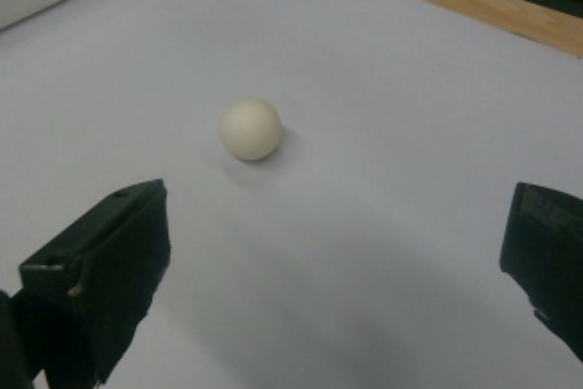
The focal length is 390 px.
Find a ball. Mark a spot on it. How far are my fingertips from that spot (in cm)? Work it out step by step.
Where the fingertips would meet: pixel (326, 201), depth ≈ 11.2 cm
Ball: pixel (250, 129), depth ≈ 23.4 cm
Forward = object depth − fingertip depth = 23.4 − 11.2 = 12.2 cm
Right of the fingertips ≈ -3.6 cm
Down from the fingertips ≈ -3.6 cm
Total distance = √(forward² + right² + down²) = √(12.2² + (-3.6)² + (-3.6)²) = 13.2 cm
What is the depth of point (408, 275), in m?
0.216
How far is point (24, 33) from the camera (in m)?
0.349
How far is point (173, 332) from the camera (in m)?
0.199
